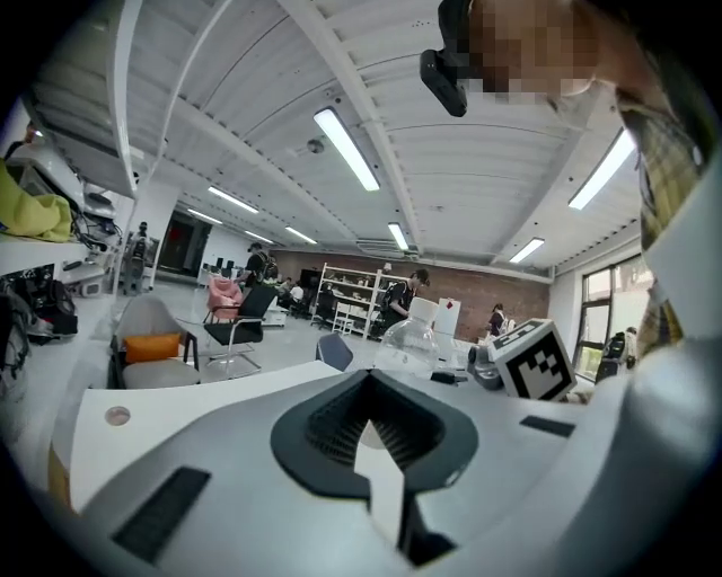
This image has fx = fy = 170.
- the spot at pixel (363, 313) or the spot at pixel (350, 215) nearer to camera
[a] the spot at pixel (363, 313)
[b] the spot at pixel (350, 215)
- b
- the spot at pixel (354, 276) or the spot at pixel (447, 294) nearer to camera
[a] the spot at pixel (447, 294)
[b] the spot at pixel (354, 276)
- a
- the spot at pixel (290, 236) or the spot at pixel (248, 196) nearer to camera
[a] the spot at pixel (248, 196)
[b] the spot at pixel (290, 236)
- a
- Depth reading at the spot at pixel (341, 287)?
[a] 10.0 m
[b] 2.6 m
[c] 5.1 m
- c
